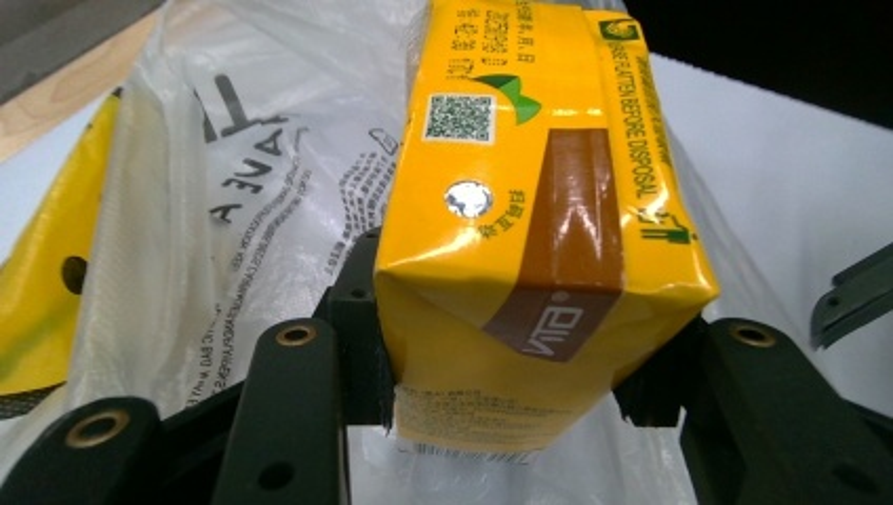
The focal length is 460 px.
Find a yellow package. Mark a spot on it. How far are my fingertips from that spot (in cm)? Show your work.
Where the fingertips would meet: pixel (487, 260), depth ≈ 11.2 cm
Yellow package: pixel (544, 276), depth ≈ 5.7 cm
Ahead = object depth - fingertip depth = 5.7 - 11.2 = -5.5 cm
Right of the fingertips ≈ 0.2 cm
Down from the fingertips ≈ 0.1 cm
Straight-line distance = sqrt(ahead^2 + right^2 + down^2) = sqrt((-5.5)^2 + 0.2^2 + 0.1^2) = 5.5 cm
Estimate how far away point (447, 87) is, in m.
0.075
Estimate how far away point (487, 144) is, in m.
0.068
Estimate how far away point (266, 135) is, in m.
0.211
